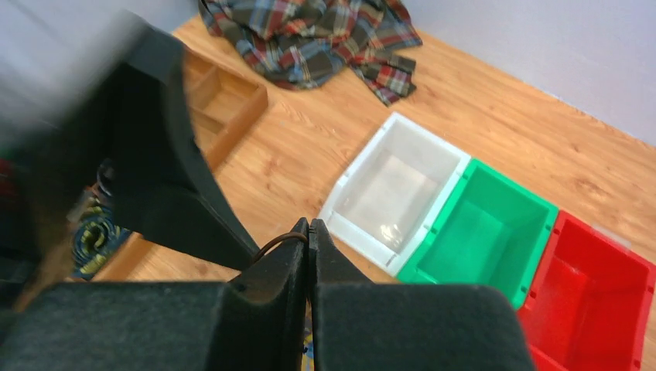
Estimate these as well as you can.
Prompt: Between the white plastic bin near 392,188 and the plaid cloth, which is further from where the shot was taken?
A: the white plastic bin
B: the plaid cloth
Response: B

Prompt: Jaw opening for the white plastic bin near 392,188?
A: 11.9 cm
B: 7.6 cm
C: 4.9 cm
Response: A

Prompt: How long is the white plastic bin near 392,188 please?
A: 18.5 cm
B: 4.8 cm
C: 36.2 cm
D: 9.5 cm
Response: A

